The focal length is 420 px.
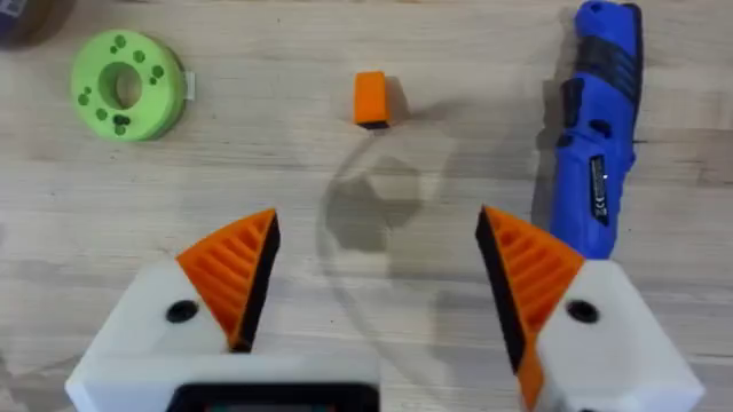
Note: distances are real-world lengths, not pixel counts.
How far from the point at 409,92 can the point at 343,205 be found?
4.28 inches

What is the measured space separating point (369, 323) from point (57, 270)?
28.9 cm

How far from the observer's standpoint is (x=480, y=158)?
1.125ft

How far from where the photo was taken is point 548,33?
1.076 ft

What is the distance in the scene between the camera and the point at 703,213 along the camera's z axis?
1.101 feet

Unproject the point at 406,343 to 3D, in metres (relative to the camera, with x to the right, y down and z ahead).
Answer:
(0.030, 0.127, 0.367)

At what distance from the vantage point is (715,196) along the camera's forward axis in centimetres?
33.3

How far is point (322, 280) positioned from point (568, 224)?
203 mm

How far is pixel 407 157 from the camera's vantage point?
0.347 metres

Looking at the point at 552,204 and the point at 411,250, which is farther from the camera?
the point at 411,250

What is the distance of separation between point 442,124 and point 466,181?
51mm

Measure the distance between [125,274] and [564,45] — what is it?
42.1 centimetres

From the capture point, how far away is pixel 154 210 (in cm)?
36.9

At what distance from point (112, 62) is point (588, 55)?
14.32 inches

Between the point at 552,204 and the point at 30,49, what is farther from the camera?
the point at 30,49

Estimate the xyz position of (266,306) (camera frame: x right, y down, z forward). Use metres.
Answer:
(-0.094, 0.095, 0.372)

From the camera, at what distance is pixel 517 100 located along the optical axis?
33.5cm

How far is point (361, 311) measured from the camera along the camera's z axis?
14.41 inches

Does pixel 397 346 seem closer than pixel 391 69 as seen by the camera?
No

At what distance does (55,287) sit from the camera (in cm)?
38.5

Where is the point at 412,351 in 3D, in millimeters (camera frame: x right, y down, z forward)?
(36, 134, 367)
